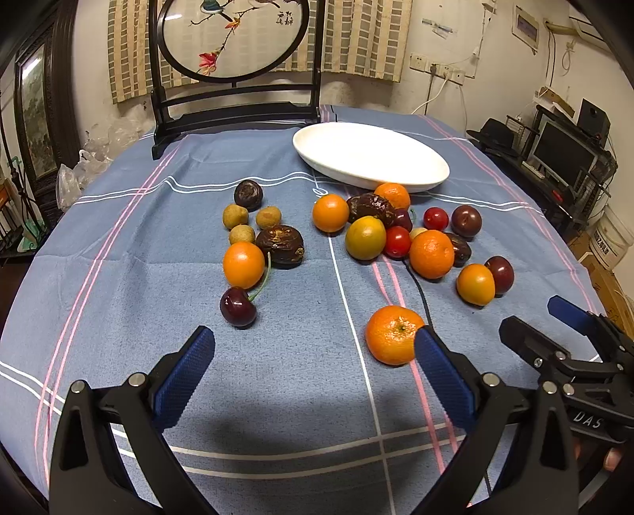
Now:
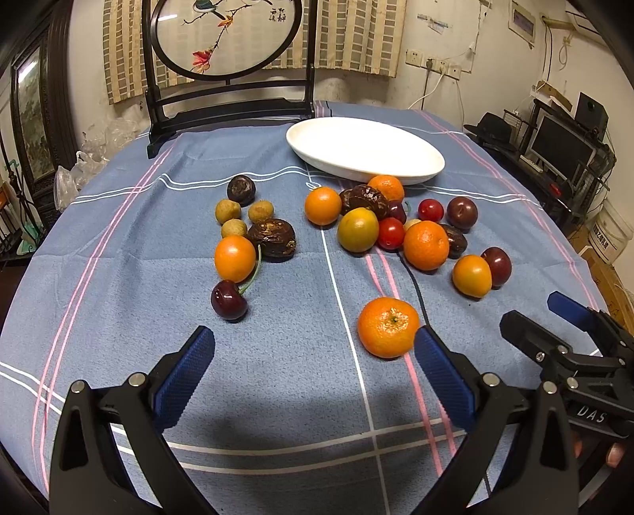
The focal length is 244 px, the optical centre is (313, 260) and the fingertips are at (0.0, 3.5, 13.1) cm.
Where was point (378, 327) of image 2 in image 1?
[386, 335]
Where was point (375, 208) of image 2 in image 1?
[383, 217]
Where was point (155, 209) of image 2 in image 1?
[161, 212]
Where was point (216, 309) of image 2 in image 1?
[225, 315]
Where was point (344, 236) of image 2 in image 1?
[353, 244]
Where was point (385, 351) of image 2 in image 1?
[392, 358]
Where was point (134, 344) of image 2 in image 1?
[141, 348]
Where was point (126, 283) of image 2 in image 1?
[133, 287]
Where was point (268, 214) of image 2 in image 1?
[276, 221]
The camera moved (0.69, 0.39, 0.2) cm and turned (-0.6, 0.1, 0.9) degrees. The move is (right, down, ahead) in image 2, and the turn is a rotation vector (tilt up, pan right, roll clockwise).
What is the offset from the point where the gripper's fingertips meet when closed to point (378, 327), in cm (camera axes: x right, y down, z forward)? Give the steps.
In image 1: (386, 335)
Lens distortion: small
With the camera's turn undone = (386, 335) rotated by (0.6, -0.1, -0.9) degrees = (386, 331)
Parallax in x = 386 - 378 = 8 px, too small to triangulate
Depth ≈ 14.5 cm
Right of the camera ≈ 4.1 cm
Down from the camera ≈ 4.2 cm
From the fingertips = (right, down, depth) - fingertips = (4.1, 4.2, 14.5) - (0.0, 3.5, 13.1) = (4.1, 0.7, 1.4) cm
Is that point where the fingertips would close? maybe
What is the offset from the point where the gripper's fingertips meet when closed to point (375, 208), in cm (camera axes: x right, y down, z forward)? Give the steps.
In image 1: (383, 217)
Lens distortion: small
With the camera's turn undone = (383, 217) rotated by (0.6, -0.1, -0.9) degrees = (382, 213)
Parallax in x = 382 - 375 = 7 px, too small to triangulate
Depth ≈ 21.4 cm
Right of the camera ≈ 5.7 cm
Down from the camera ≈ -4.7 cm
From the fingertips = (right, down, depth) - fingertips = (5.7, -4.7, 21.4) - (0.0, 3.5, 13.1) = (5.7, -8.2, 8.3) cm
Is that point where the fingertips would close? no
